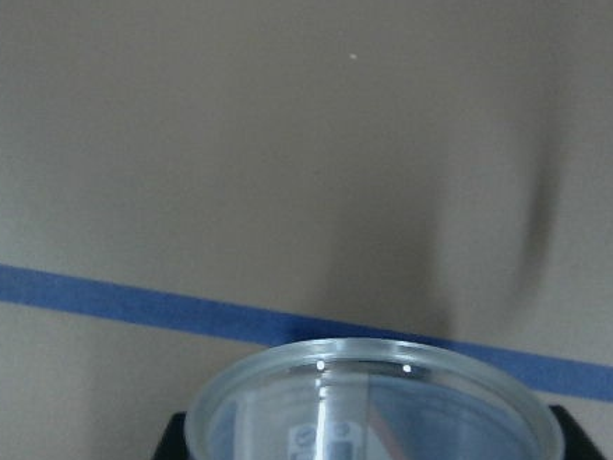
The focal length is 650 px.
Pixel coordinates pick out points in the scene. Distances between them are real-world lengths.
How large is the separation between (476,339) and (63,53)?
0.130 meters

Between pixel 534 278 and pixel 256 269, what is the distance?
0.241 ft

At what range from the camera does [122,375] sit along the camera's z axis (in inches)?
7.01

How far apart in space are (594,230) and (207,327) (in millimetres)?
105

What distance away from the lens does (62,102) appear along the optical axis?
0.165 m

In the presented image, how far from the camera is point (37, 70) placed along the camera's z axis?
0.164m

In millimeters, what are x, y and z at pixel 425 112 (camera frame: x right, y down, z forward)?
(30, -30, 164)

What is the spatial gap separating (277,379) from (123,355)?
1.73 inches

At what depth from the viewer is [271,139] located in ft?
0.544

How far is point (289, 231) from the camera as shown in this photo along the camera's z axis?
170 mm

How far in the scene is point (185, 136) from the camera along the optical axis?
6.54 inches

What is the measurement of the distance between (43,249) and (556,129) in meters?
0.137

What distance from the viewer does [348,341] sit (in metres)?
0.168

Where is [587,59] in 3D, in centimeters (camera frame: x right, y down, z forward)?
(7.1, -4.3, 16.1)

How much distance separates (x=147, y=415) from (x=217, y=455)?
1.58 inches

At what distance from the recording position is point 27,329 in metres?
0.176

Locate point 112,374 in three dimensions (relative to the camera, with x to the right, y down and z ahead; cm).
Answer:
(-5.2, 3.9, 17.8)

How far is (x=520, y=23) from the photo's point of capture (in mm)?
159
